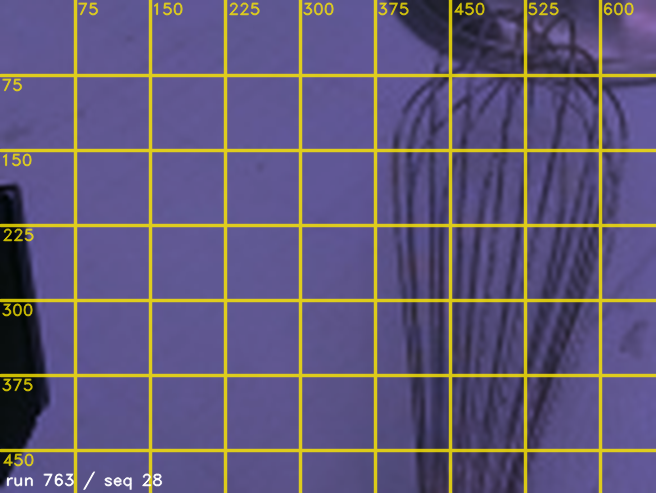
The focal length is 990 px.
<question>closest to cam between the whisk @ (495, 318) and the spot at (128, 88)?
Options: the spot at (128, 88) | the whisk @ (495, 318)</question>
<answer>the whisk @ (495, 318)</answer>
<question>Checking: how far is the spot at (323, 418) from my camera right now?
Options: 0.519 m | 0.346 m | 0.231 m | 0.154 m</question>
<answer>0.231 m</answer>
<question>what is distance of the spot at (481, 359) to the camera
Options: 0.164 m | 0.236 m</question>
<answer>0.236 m</answer>
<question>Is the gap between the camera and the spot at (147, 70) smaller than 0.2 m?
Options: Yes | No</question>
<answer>No</answer>
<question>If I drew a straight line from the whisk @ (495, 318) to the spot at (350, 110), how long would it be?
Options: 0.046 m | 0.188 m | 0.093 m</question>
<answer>0.093 m</answer>
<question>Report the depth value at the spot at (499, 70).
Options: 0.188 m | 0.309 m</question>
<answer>0.309 m</answer>
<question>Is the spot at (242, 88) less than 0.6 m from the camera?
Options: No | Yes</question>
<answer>Yes</answer>
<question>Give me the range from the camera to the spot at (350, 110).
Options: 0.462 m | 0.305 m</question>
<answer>0.305 m</answer>
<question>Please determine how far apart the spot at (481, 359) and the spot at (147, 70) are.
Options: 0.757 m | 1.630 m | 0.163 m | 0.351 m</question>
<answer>0.163 m</answer>
